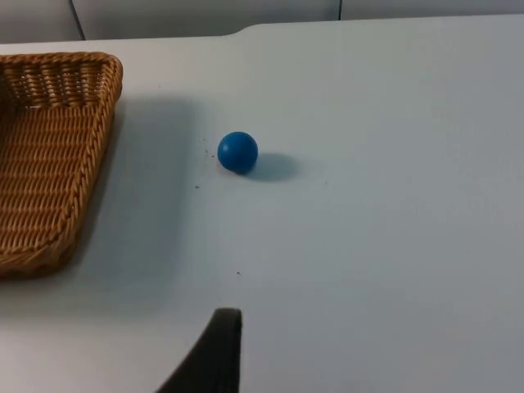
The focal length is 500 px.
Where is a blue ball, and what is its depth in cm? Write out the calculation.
Location: (237, 153)
Edges: (219, 144), (257, 159)
Size in the image = √((257 - 219)² + (159 - 144)²) = 41 px
Actual size ≈ 4.2 cm
Depth = focal length · actual size / size in the image = 500 · 4.2 / 41 = 51.2 cm
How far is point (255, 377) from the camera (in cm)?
38.2
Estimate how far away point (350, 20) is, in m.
0.71
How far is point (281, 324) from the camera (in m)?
0.41
